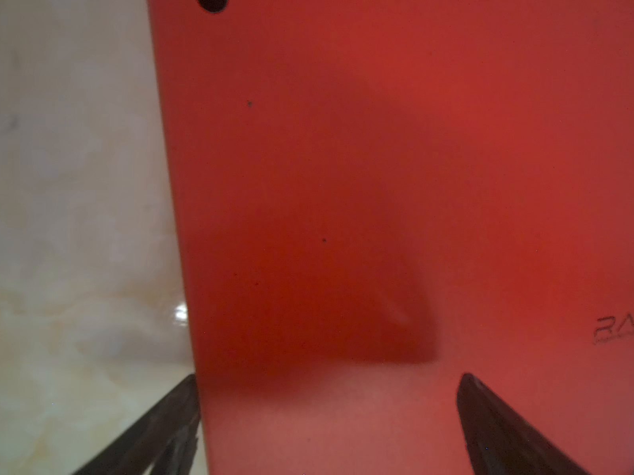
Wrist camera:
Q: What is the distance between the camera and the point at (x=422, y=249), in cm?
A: 9 cm
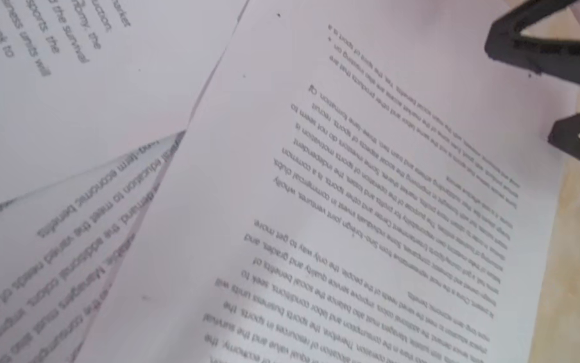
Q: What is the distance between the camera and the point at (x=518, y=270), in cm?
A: 23 cm
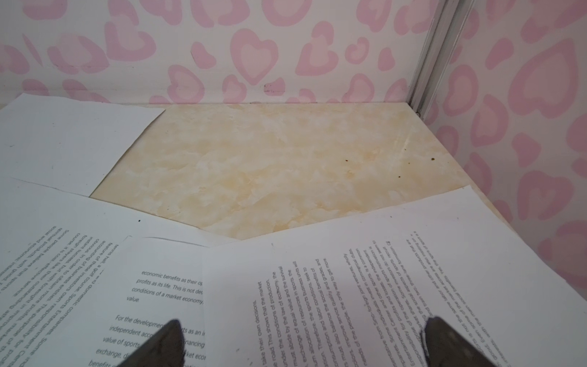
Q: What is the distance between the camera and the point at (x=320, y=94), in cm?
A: 44 cm
